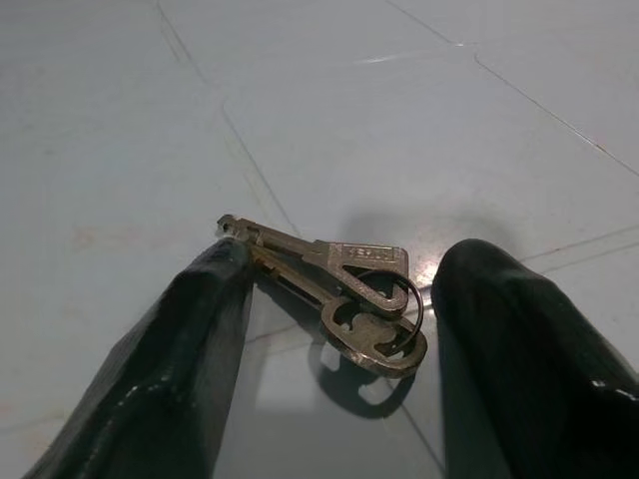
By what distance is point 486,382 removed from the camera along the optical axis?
0.081 metres

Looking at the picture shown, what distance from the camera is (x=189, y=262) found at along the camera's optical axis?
11.5 centimetres

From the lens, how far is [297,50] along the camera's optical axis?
19.5 centimetres

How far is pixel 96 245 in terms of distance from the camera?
12.0cm

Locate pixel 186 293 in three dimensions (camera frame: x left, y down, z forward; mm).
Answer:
(23, 10, 72)

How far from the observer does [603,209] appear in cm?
12.6

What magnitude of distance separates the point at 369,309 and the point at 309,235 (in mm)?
33

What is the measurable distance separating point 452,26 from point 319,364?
192mm

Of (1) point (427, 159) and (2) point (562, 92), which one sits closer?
(1) point (427, 159)

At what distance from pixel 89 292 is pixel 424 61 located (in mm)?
166

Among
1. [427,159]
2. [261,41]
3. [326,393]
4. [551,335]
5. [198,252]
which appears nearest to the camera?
[551,335]

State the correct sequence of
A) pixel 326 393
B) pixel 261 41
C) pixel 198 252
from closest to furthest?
pixel 326 393 < pixel 198 252 < pixel 261 41

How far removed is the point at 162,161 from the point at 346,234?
7.3 cm

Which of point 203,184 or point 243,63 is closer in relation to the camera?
point 203,184

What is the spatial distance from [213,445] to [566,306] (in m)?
0.066

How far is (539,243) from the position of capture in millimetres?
118

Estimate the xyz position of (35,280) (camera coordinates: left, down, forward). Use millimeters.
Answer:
(78, 13, 113)

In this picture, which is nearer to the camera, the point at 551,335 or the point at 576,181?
the point at 551,335

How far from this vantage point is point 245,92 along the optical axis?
0.173 m

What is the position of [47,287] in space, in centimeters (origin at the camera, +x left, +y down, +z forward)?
(7.4, 1.4, 11.1)

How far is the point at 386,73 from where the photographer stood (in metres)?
0.181

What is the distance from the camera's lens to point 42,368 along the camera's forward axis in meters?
0.097
